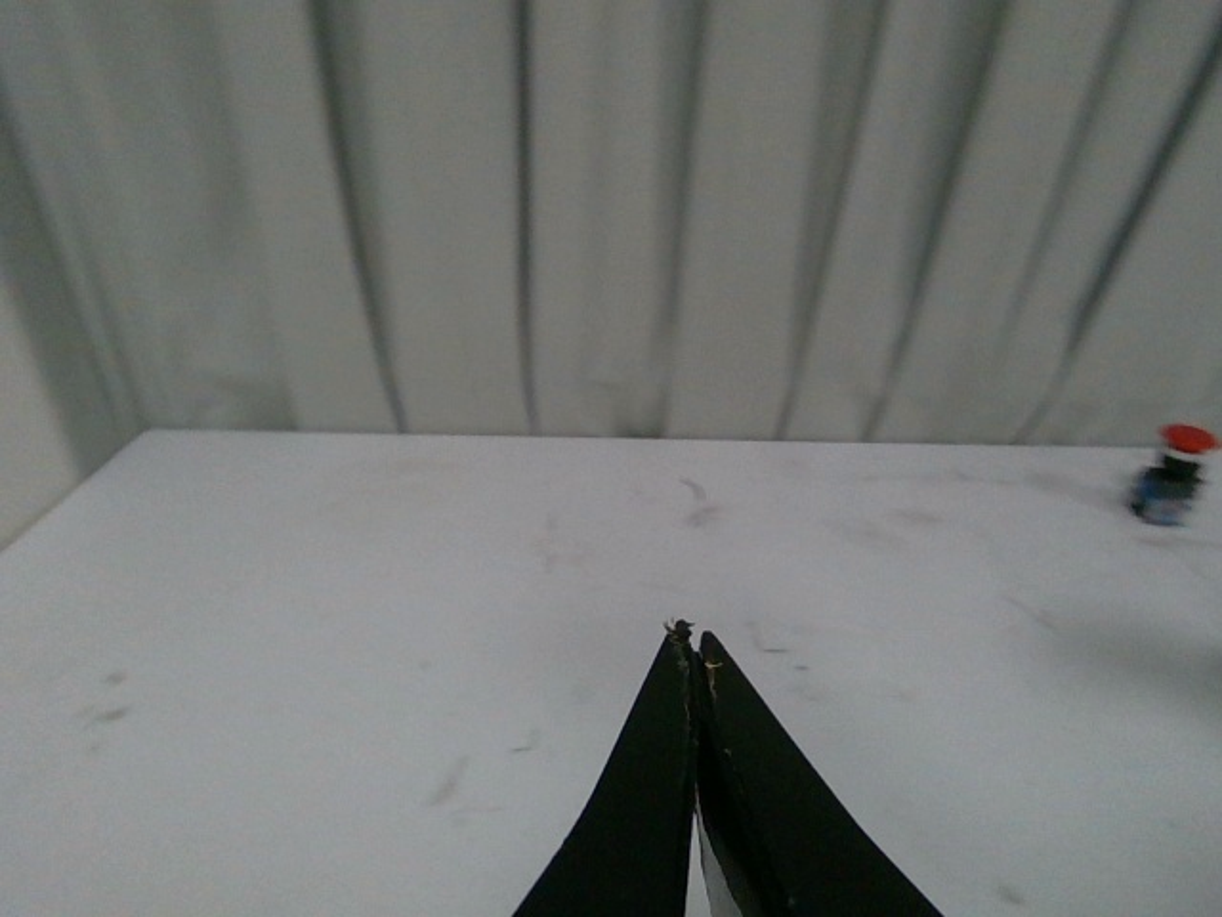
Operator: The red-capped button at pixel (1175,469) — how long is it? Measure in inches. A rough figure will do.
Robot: about 3 in
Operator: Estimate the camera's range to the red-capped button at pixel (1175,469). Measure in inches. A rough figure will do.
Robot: about 23 in
